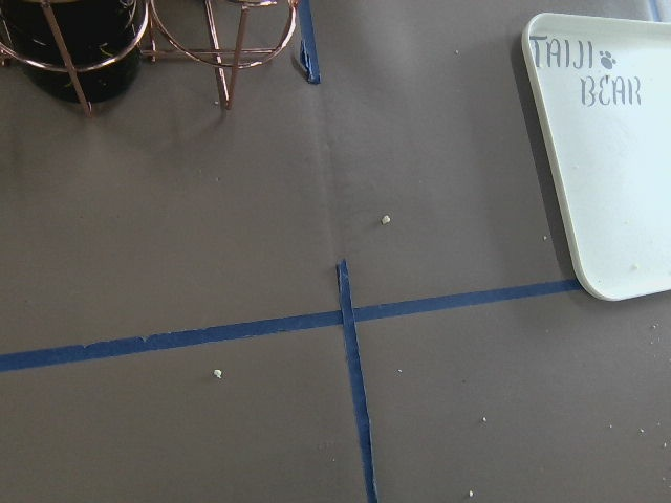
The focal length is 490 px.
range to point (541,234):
41.2 cm
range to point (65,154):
30.3 cm
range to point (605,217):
43.8 cm
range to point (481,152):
40.8 cm
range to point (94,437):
28.2 cm
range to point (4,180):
29.0 cm
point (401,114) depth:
38.9 cm
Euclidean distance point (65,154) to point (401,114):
24.1 cm
